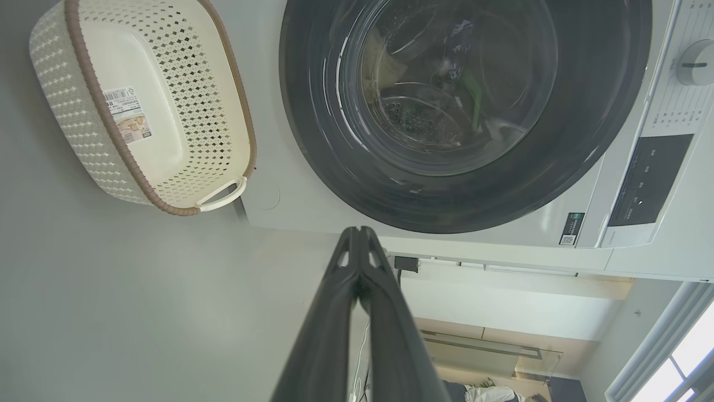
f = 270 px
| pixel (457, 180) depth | 0.440 meters |
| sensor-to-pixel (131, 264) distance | 0.438 meters |
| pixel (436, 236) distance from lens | 0.513 meters |
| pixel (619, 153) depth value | 0.347 meters |
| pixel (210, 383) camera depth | 0.606 meters |
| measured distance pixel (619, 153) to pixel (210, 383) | 0.872 meters |
